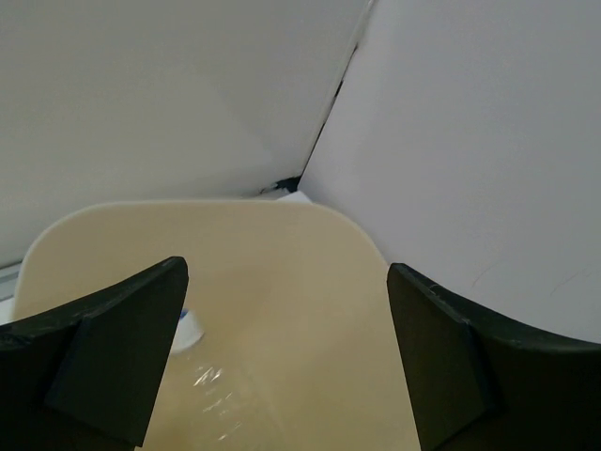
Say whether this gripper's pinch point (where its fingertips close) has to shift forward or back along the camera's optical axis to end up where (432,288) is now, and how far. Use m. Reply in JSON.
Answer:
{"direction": "back", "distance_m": 0.038}

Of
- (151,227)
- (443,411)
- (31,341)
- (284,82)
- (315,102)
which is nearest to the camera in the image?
(31,341)

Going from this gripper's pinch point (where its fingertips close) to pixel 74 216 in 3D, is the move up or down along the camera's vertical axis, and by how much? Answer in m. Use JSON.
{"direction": "up", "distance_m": 0.023}

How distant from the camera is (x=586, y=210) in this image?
0.406 meters

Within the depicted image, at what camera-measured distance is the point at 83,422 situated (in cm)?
8.2

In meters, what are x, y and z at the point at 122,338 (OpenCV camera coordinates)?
(-0.048, 0.029, 0.098)

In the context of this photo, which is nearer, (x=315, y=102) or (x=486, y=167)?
(x=486, y=167)

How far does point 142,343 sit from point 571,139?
0.465 m

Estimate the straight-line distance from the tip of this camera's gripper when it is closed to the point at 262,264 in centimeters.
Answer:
14.4

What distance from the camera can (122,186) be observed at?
18.30 inches

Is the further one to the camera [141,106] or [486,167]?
[486,167]

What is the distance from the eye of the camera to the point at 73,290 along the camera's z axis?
0.202m

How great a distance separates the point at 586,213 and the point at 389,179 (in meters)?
0.260

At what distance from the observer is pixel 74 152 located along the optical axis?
1.268ft

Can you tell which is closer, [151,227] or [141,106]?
[151,227]

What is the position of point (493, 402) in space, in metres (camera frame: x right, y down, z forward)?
(0.036, 0.033, 0.069)

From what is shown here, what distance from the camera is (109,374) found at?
9.2cm

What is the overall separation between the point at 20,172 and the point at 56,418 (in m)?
0.383

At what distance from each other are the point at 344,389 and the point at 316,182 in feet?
1.548

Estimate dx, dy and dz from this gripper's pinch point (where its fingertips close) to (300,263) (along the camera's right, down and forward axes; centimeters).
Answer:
(0.6, 1.0, 13.6)

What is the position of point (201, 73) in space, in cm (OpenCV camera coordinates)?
(-11.3, -17.7, 41.8)

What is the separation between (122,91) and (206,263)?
0.221 m

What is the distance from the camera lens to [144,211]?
220mm

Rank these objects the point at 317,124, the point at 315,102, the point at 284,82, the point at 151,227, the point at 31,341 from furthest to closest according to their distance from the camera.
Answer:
1. the point at 317,124
2. the point at 315,102
3. the point at 284,82
4. the point at 151,227
5. the point at 31,341

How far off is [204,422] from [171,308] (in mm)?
287

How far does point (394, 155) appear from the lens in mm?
565

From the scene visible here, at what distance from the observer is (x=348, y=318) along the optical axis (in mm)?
269
